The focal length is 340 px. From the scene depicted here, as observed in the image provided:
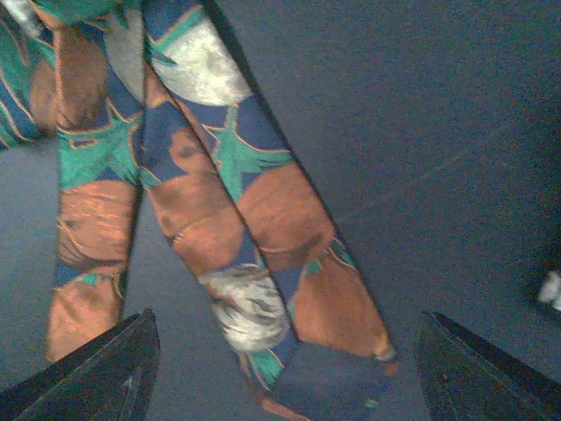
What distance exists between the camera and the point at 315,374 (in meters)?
0.18

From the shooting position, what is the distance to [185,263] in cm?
17.7

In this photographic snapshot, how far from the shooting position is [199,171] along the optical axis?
167 millimetres

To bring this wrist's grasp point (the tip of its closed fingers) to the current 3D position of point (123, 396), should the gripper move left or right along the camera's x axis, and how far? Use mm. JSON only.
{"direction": "left", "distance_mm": 39}

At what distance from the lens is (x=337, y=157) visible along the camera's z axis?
6.42 inches

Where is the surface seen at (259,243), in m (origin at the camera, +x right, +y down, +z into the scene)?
(-0.009, 0.016, 0.172)

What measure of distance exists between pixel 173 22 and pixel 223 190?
0.08 metres

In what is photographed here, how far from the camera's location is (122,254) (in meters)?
0.18

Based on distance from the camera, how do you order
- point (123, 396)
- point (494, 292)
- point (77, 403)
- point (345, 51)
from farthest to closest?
point (494, 292), point (345, 51), point (123, 396), point (77, 403)

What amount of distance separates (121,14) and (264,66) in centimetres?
6.8

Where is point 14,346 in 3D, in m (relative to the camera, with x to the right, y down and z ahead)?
(-0.151, 0.077, 0.195)

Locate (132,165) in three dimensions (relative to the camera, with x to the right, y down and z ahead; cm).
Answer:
(-7.1, -2.3, 16.7)

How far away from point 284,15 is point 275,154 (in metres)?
0.06

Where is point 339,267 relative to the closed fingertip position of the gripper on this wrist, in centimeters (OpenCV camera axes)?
(2.9, -0.5, 7.7)

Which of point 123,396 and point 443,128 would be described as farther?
point 443,128

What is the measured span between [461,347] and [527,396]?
1.7 cm

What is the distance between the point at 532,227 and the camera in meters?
0.17

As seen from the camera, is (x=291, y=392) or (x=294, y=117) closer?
(x=294, y=117)

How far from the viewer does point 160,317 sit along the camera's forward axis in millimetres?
186

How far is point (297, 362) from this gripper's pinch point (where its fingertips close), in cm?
10.1

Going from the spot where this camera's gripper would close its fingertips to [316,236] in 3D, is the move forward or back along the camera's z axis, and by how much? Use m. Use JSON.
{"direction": "forward", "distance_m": 0.074}

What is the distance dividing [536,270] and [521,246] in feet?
0.05

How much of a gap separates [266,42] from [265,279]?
11.3cm

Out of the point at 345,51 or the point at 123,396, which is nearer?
the point at 123,396

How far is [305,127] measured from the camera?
16.0cm

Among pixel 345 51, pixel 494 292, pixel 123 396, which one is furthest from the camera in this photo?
pixel 494 292

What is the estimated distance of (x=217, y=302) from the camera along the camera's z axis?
182 mm
